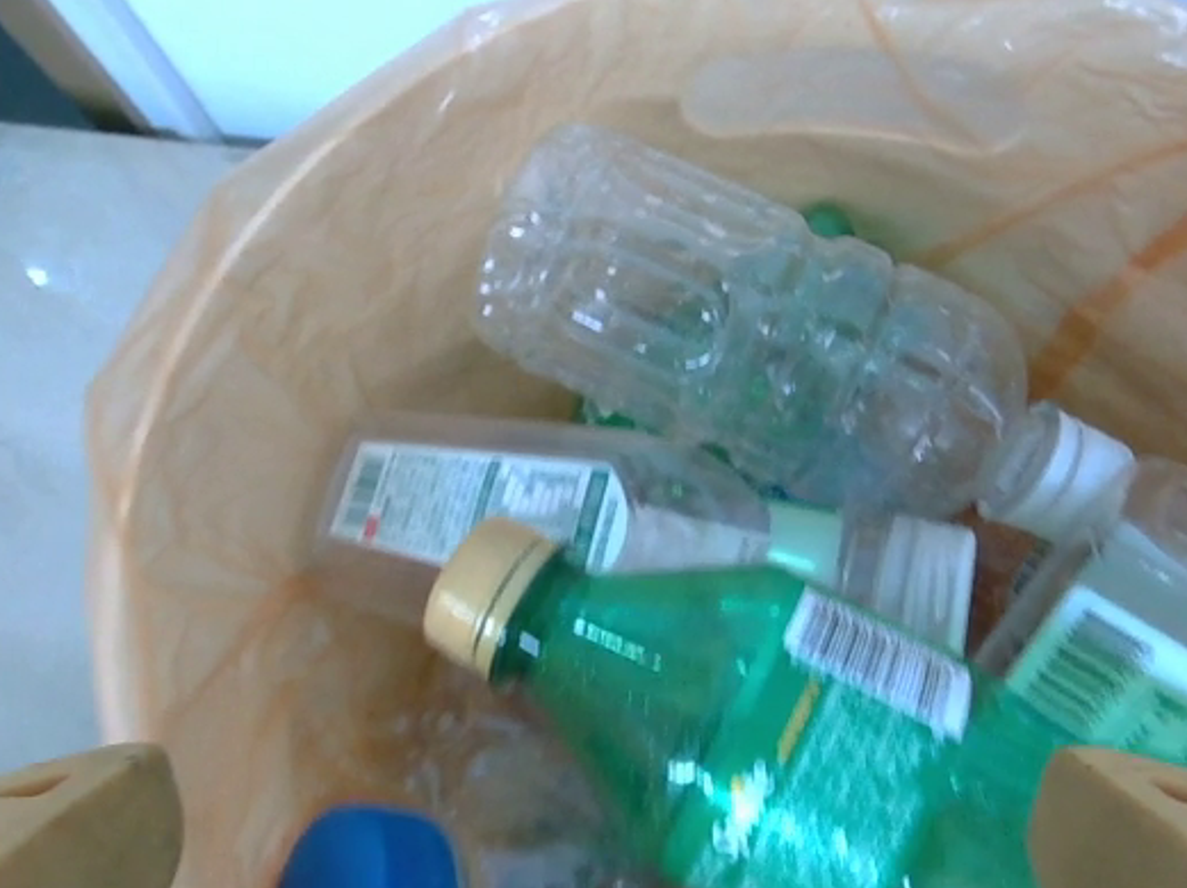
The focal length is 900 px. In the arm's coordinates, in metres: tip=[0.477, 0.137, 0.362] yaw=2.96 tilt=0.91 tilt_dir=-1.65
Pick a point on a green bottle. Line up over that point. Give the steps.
Green bottle: at (814, 768)
Where the gripper would land: (656, 825)
Gap right in the image ≈ 0.026 m
Gap up in the image ≈ 0.008 m
Image right, in the arm's axes = (cos(yaw), sin(yaw)) = (cos(2.96), sin(2.96)) = (-0.984, 0.181)
Image up, in the arm's axes = (-sin(yaw), cos(yaw)) = (-0.181, -0.984)
Move = gap right × image right + gap up × image up = 0.026 × (-0.984, 0.181) + 0.008 × (-0.181, -0.984) = (-0.027, -0.003) m
New position = tip + move = (0.477, 0.137) + (-0.027, -0.003) = (0.450, 0.134) m
Distance to move = √((-0.027)² + (-0.003)²) = 0.027 m
Lined up before the move (within 0.02 m)? 0.027 ≥ 0.02, so no
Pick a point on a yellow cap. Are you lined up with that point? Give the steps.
Yellow cap: at (490, 572)
Where the gripper would land: (656, 825)
Gap right in the image ≈ -0.030 m
Gap up in the image ≈ 0.045 m
Image right, in the arm's axes = (cos(yaw), sin(yaw)) = (cos(2.96), sin(2.96)) = (-0.984, 0.181)
Image up, in the arm's axes = (-sin(yaw), cos(yaw)) = (-0.181, -0.984)
Move = gap right × image right + gap up × image up = -0.030 × (-0.984, 0.181) + 0.045 × (-0.181, -0.984) = (0.021, -0.050) m
New position = tip + move = (0.477, 0.137) + (0.021, -0.050) = (0.498, 0.087) m
Distance to move = √(0.021² + (-0.050)²) = 0.054 m
Lined up (within 0.02 m)? 0.054 ≥ 0.02, so no
